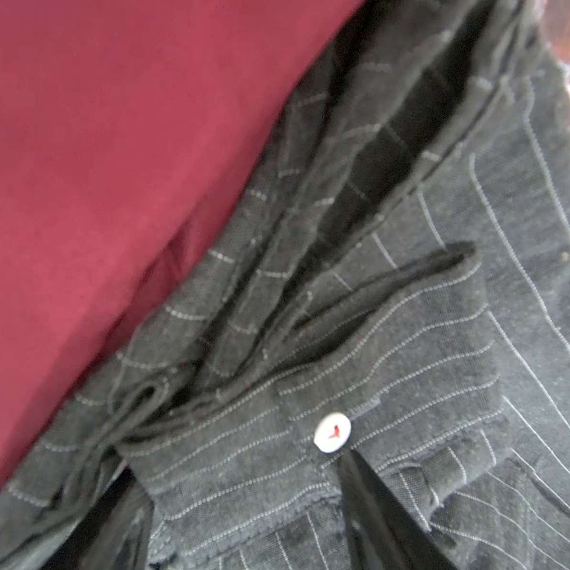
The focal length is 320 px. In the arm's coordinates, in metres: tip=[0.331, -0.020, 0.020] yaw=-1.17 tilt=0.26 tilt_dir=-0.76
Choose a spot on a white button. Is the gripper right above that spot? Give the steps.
White button: at (333, 429)
Where the gripper would land: (244, 472)
Error right in the image ≈ 0.021 m
Error up in the image ≈ 0.019 m
Image right, in the arm's axes = (cos(yaw), sin(yaw)) = (cos(-1.17), sin(-1.17)) = (0.390, -0.921)
Image up, in the arm's axes = (-sin(yaw), cos(yaw)) = (0.921, 0.390)
Move = error right × image right + error up × image up = 0.021 × (0.390, -0.921) + 0.019 × (0.921, 0.390) = (0.026, -0.012) m
Target = tip + move = (0.331, -0.020) + (0.026, -0.012) = (0.357, -0.032) m
Length of the move = √(0.026² + (-0.012)²) = 0.029 m
Lined up (within 0.02 m)? 0.029 ≥ 0.02, so no
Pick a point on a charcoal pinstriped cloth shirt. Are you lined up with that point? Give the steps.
Charcoal pinstriped cloth shirt: at (393, 292)
Where the gripper would land: (244, 472)
Error right in the image ≈ 0.038 m
Error up in the image ≈ 0.051 m
Image right, in the arm's axes = (cos(yaw), sin(yaw)) = (cos(-1.17), sin(-1.17)) = (0.390, -0.921)
Image up, in the arm's axes = (-sin(yaw), cos(yaw)) = (0.921, 0.390)
Move = error right × image right + error up × image up = 0.038 × (0.390, -0.921) + 0.051 × (0.921, 0.390) = (0.062, -0.015) m
Target = tip + move = (0.331, -0.020) + (0.062, -0.015) = (0.393, -0.035) m
Length of the move = √(0.062² + (-0.015)²) = 0.064 m
Lined up (within 0.02 m)? 0.064 ≥ 0.02, so no
